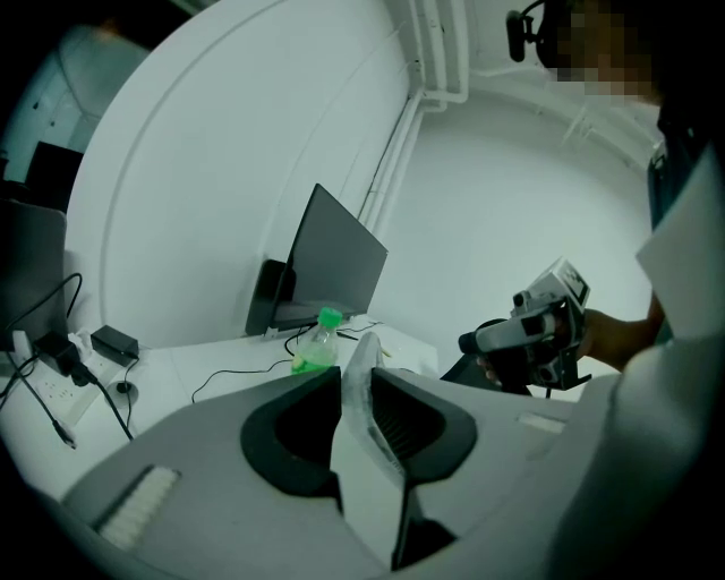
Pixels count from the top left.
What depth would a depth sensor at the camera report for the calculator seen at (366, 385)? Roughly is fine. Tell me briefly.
Somewhere near 10 centimetres.

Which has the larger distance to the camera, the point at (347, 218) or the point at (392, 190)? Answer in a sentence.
I think the point at (392, 190).

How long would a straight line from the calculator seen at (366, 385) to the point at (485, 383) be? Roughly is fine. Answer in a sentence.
That's roughly 61 centimetres.

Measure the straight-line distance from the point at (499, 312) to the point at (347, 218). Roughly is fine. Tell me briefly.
Best guess: 118 centimetres.

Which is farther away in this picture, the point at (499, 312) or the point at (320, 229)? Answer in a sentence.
That would be the point at (499, 312).

